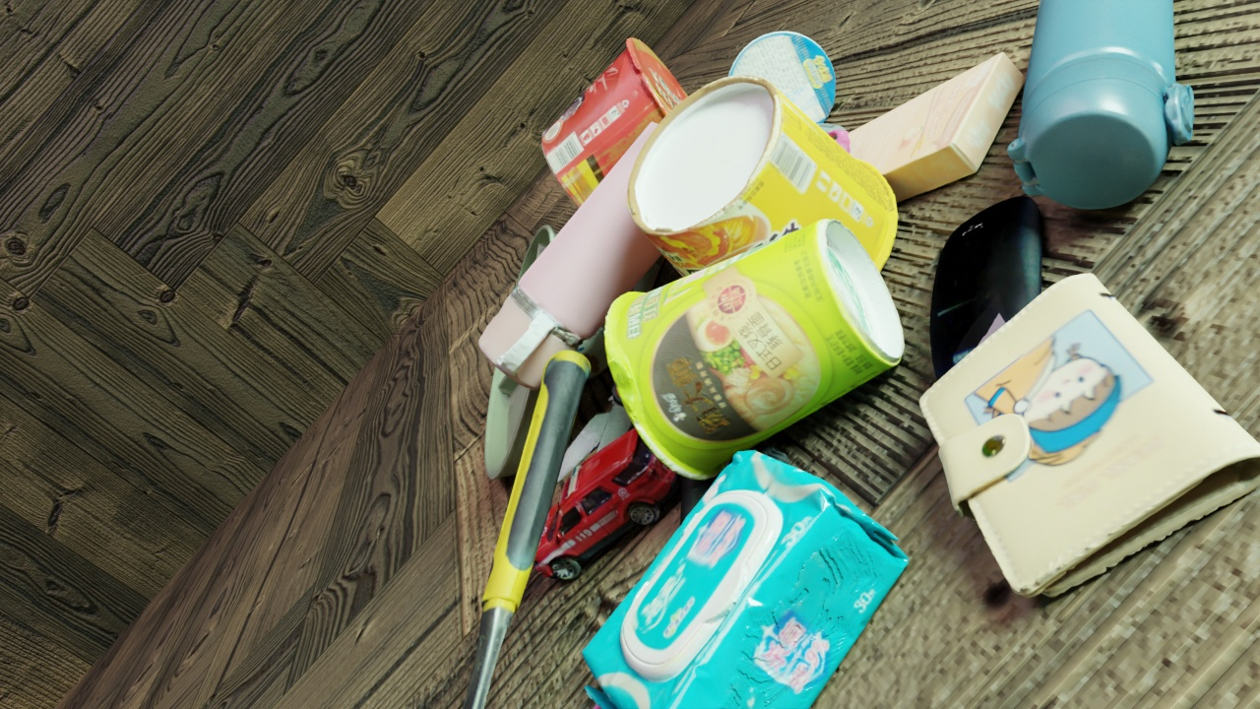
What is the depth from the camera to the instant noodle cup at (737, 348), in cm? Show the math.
Edge pixels: (627, 414), (875, 263)
Real span across the view ≈ 15.0 cm
Span in the image = √((875 − 627)² + (414 − 263)²) = 290 px
Focal length ≈ 900 px
Depth = focal length × real span ÷ span in the image = 900 × 15.0 ÷ 290 = 46.6 cm
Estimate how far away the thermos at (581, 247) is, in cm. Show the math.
Edge pixels: (657, 129), (478, 344)
Real span across the view ≈ 19.3 cm
Span in the image = √((657 − 478)² + (344 − 129)²) = 280 px
Depth = focal length × real span ÷ span in the image = 900 × 19.3 ÷ 280 = 62.0 cm
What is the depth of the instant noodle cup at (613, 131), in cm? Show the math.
Edge pixels: (663, 62), (553, 173)
Real span across the view ≈ 12.9 cm
Span in the image = √((663 − 553)² + (173 − 62)²) = 156 px
Depth = focal length × real span ÷ span in the image = 900 × 12.9 ÷ 156 = 74.4 cm
